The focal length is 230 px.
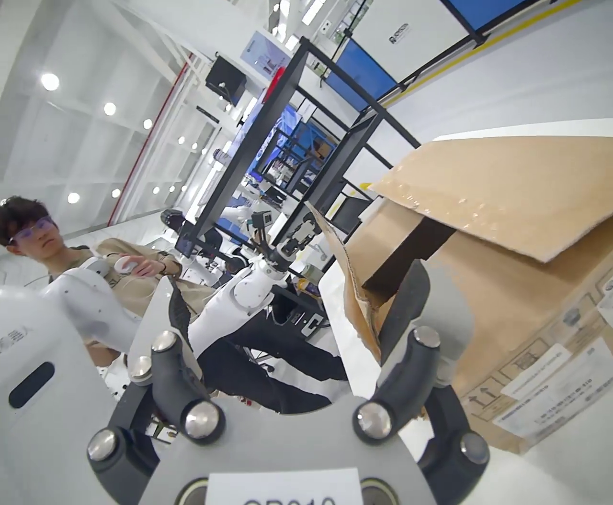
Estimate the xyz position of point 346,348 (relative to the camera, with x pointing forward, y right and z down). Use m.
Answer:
(0.531, 0.100, 0.210)

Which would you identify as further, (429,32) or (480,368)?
(429,32)

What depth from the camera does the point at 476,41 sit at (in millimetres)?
1991

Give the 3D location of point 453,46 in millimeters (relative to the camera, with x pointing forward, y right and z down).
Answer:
(2184, 1569, -2213)

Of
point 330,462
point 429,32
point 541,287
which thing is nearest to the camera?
point 330,462

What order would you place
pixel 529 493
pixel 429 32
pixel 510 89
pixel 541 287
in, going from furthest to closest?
pixel 429 32 > pixel 510 89 > pixel 529 493 > pixel 541 287

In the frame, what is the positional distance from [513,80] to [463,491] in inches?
91.71

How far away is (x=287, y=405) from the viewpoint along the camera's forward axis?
872 millimetres

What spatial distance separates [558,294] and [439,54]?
11.398 feet

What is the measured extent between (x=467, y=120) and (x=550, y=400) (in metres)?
2.169

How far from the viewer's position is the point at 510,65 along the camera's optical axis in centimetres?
151.2

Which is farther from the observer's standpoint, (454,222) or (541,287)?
(454,222)

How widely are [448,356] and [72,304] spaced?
25.55 inches

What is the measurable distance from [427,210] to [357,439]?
9.43 inches

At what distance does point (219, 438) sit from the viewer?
61 millimetres

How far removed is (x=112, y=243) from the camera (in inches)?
32.90

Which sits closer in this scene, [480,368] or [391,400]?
[391,400]

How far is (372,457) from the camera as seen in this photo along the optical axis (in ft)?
0.193

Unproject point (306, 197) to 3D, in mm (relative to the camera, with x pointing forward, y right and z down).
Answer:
(1098, 16, -278)

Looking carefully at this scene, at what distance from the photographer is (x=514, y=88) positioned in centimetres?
138.0

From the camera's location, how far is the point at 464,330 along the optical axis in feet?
0.258

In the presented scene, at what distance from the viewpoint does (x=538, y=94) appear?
1188 mm

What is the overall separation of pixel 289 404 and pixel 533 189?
0.965 m
